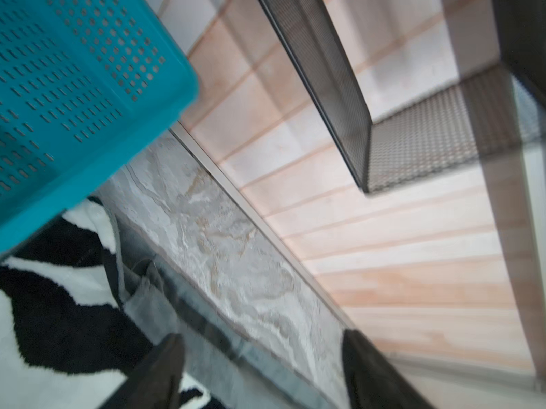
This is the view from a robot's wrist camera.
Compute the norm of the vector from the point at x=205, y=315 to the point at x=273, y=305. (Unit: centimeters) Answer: 14.7 centimeters
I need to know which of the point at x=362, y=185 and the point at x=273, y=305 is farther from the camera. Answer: The point at x=273, y=305
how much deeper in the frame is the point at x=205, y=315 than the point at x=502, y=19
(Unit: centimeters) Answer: 11.7 centimeters
